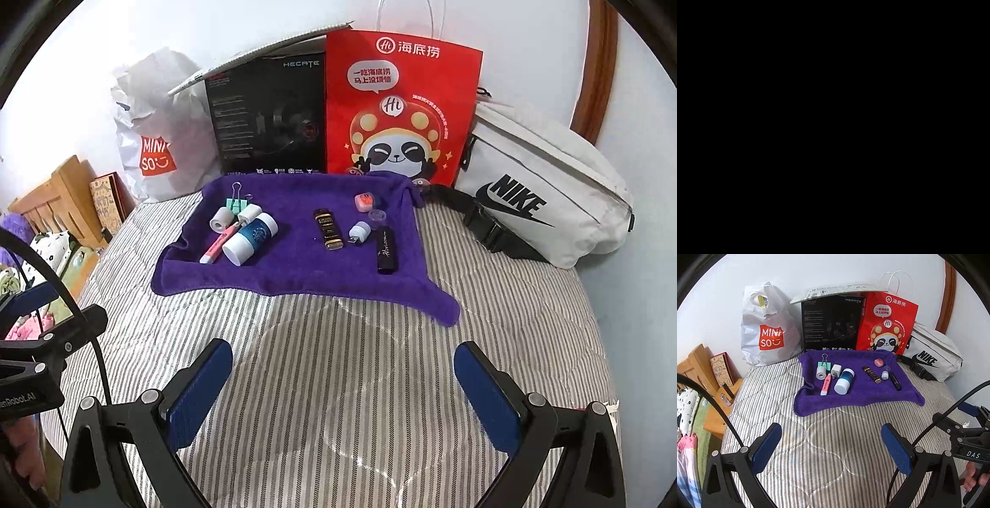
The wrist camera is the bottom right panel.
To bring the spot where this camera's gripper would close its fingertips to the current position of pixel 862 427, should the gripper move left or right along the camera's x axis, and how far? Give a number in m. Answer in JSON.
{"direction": "right", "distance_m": 0.073}

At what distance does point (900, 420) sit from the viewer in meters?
0.280

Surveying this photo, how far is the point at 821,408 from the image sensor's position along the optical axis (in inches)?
11.60

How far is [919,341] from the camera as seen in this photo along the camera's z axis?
387mm

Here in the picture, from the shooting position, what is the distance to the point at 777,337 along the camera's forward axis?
12.34 inches

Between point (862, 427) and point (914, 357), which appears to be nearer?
point (862, 427)

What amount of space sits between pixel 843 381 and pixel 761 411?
0.234 metres

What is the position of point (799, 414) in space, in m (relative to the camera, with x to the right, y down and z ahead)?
(-0.075, 0.060, 0.275)

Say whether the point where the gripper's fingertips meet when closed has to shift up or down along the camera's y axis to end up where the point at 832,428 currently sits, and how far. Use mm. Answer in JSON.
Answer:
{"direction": "down", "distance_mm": 56}

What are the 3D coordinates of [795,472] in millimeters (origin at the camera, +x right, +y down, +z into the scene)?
(-73, 168, 192)

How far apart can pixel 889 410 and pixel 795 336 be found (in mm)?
387

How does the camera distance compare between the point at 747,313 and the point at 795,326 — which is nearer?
the point at 747,313

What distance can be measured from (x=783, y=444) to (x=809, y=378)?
0.188 metres

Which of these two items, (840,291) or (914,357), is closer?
(840,291)

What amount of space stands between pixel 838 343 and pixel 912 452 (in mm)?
443

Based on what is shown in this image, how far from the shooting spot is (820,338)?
0.419m

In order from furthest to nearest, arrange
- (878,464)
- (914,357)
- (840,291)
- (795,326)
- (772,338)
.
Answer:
(914,357) > (795,326) > (772,338) > (840,291) > (878,464)

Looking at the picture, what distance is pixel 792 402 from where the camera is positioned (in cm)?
30.9

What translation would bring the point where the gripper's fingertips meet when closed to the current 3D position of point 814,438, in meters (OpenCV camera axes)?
(-0.037, 0.074, 0.116)

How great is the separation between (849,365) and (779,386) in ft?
0.799

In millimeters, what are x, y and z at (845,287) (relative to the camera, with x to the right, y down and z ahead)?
(46, -339, 286)

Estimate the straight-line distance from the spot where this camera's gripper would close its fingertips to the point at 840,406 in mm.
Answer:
177

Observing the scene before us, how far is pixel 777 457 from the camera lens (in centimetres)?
20.9

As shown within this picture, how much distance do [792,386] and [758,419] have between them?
0.143 m

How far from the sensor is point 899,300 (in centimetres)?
29.0

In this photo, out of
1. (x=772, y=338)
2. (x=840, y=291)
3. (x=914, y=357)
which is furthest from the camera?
(x=914, y=357)

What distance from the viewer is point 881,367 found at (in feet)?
1.365
